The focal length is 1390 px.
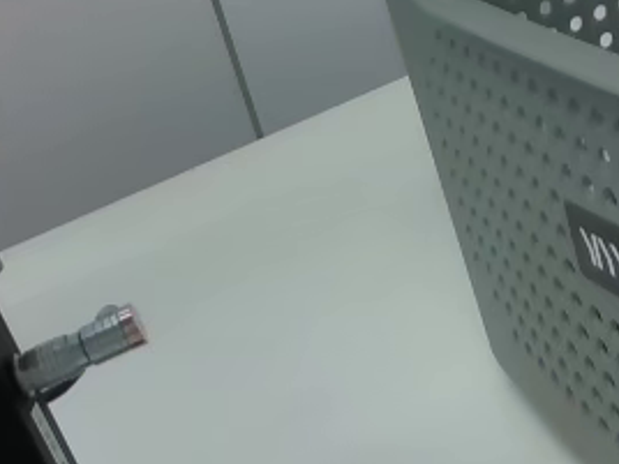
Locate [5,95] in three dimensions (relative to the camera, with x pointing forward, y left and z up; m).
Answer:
(0.805, 0.174, 0.078)

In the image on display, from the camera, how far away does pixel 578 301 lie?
363 millimetres

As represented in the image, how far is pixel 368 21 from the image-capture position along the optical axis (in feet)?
2.752

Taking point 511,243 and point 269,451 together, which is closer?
point 511,243

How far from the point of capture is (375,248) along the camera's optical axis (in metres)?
0.589

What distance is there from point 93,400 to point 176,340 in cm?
4.4

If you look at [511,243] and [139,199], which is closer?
[511,243]

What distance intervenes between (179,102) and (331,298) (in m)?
0.300

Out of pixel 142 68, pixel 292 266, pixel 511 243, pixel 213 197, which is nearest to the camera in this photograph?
pixel 511 243

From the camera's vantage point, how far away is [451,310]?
52.6 centimetres

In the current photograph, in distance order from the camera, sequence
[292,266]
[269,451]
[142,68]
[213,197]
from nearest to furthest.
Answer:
1. [269,451]
2. [292,266]
3. [213,197]
4. [142,68]

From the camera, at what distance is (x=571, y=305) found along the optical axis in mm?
367

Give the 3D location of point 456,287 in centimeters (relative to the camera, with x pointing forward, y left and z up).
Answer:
(53.9, -5.6, -2.1)

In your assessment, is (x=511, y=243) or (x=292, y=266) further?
(x=292, y=266)

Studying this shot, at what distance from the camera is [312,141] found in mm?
714

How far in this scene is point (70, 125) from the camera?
820mm

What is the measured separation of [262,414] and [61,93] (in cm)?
36.6

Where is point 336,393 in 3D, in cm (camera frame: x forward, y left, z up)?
(49.9, -1.0, -5.8)

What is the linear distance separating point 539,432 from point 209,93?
0.436 m

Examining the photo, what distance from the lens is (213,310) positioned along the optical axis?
0.584 m

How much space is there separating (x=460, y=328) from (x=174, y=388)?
0.113 m

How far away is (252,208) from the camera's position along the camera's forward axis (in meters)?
0.663

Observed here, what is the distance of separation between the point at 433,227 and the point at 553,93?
0.882 ft
